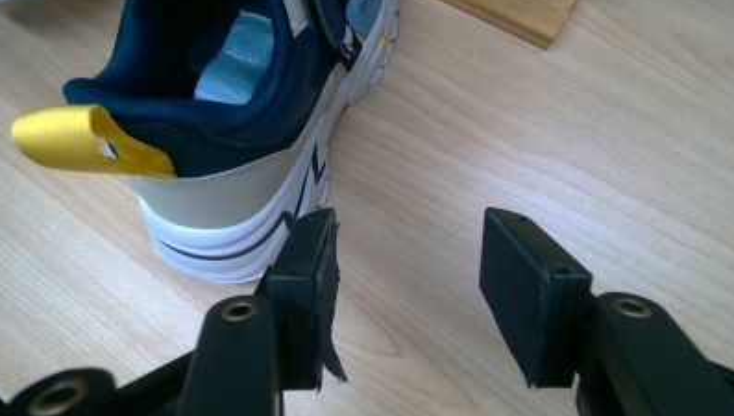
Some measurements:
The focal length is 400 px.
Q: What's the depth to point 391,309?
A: About 0.193 metres.
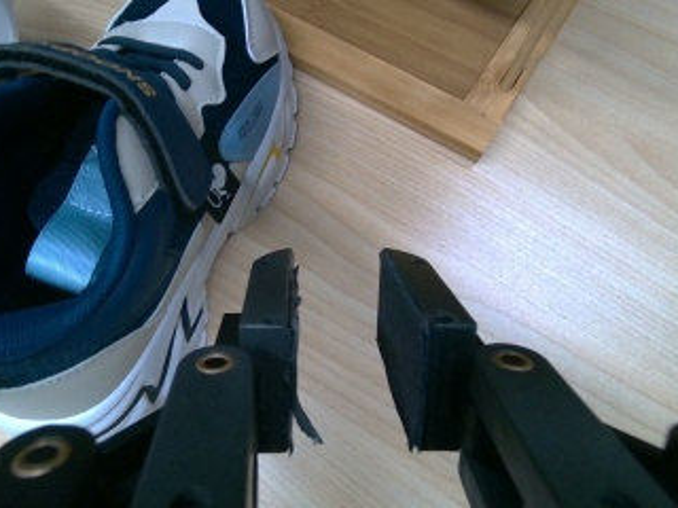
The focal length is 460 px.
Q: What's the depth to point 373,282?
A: About 0.208 metres.
